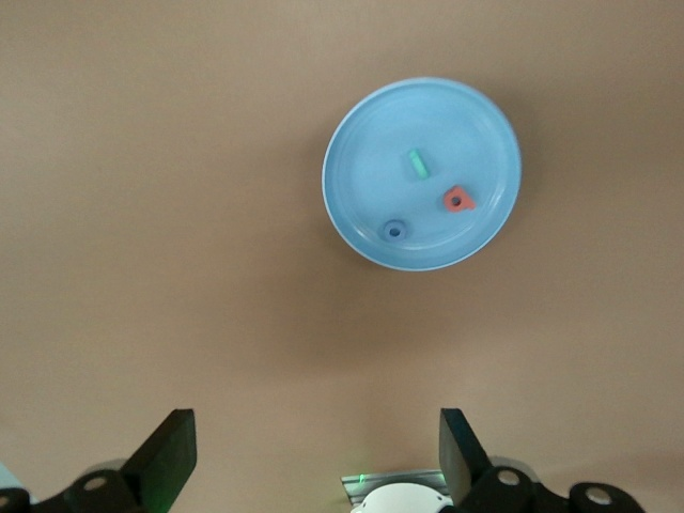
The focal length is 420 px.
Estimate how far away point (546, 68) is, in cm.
38.7
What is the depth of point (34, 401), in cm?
63.8
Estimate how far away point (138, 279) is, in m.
0.524
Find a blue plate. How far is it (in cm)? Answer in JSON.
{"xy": [423, 138], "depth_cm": 41.8}
